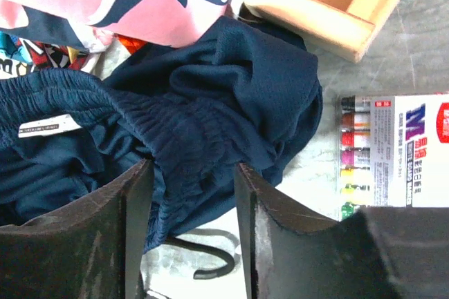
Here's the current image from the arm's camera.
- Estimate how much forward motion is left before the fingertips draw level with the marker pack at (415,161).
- 1.8 cm
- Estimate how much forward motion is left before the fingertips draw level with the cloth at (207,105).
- 3.5 cm
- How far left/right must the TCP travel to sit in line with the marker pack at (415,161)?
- 12.9 cm right
